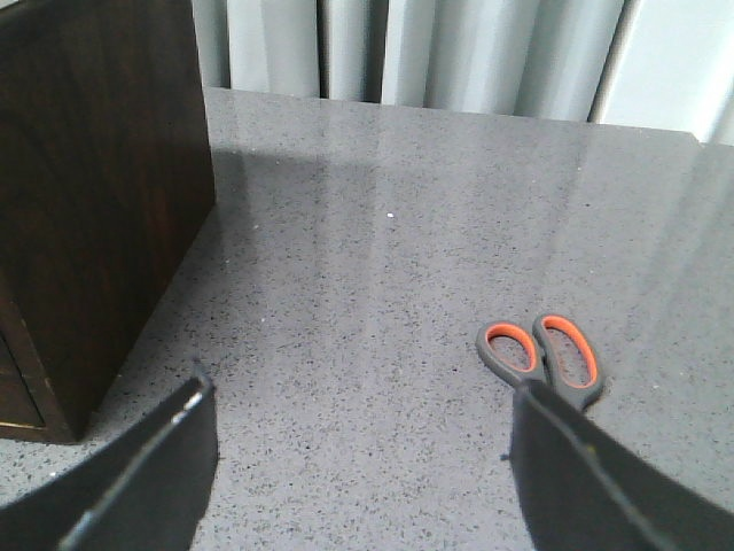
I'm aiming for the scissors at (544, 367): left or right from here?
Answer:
right
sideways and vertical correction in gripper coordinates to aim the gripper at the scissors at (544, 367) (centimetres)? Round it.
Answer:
right by 12, down by 12
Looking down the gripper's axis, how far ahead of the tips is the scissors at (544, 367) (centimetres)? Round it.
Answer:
22
